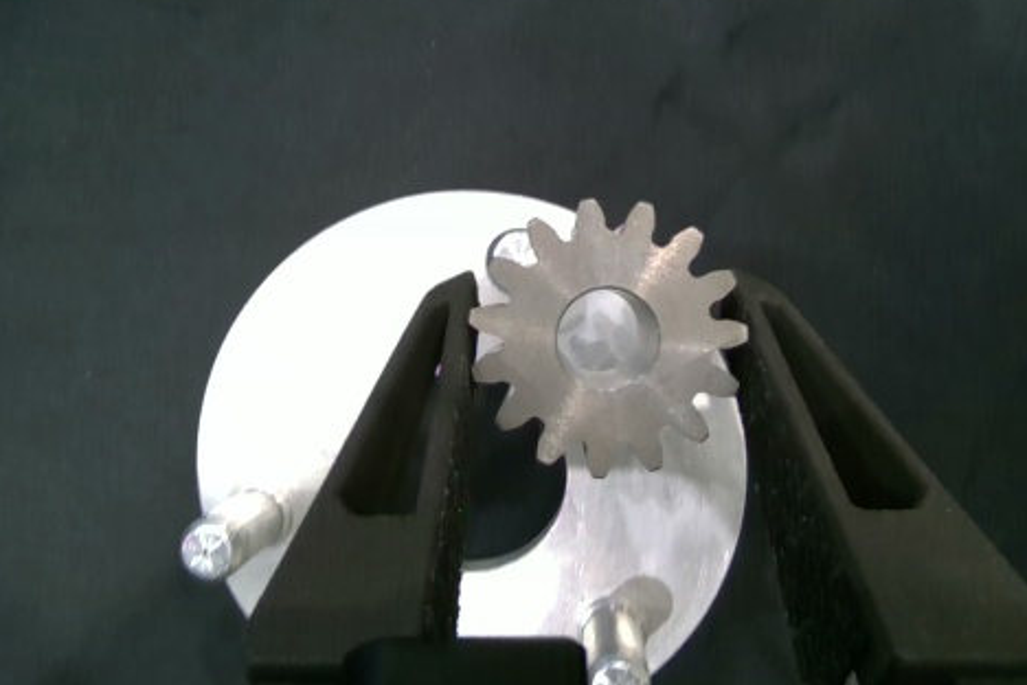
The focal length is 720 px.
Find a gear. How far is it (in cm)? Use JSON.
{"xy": [606, 328], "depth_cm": 10.4}
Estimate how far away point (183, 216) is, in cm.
18.5
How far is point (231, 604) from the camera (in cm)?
19.0
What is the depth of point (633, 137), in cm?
17.4
